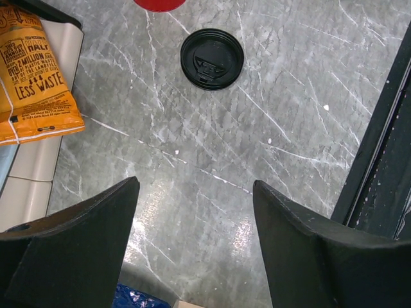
Operator: From where this photo was taken, how far away is the black lid at column 212, row 59? I need it in cm. Roughly is fine.
Robot: 37 centimeters.
Operator: Estimate how far from the lens the surface at column 260, row 298 is. I need it in cm. Roughly is fine.
Robot: 37 centimeters.
Operator: Now determine: the surface at column 43, row 158 or the surface at column 264, row 27, which is farther from the camera?
Robot: The surface at column 264, row 27.
Operator: How far away from the viewer does the surface at column 220, row 86 sit? I need it in cm. Roughly is fine.
Robot: 37 centimeters.
Operator: From where this photo was taken, how far away is the surface at column 227, row 38? I need it in cm. Roughly is fine.
Robot: 37 centimeters.
Operator: Can you tell how far the surface at column 199, row 73 is from the camera? I need it in cm. Roughly is fine.
Robot: 37 centimeters.
Operator: Give me the depth of the surface at column 282, row 182. I need it in cm. Roughly is fine.
Robot: 38 centimeters.
Operator: I need the actual distance from the black lid at column 212, row 59 to the surface at column 43, row 158, not the on-screen one. I need it in cm. Roughly is fine.
Robot: 28 centimeters.
